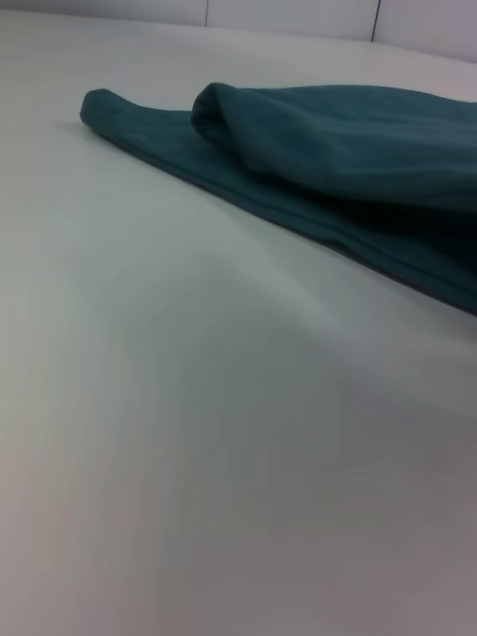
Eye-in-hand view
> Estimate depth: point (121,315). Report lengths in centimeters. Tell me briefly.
Its depth is about 14.5 centimeters.
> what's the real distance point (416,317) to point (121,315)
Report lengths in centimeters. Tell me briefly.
Roughly 8.0 centimeters.
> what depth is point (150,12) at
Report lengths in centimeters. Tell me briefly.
Point (150,12) sits about 89.7 centimeters away.
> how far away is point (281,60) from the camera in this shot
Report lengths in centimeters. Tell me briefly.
It's roughly 67.3 centimeters from the lens.
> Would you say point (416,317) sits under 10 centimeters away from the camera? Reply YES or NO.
NO
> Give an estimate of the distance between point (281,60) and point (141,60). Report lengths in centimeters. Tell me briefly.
20.1 centimeters or so.
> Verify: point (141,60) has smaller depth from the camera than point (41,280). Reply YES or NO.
NO
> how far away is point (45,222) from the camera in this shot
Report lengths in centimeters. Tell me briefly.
19.0 centimeters or so.
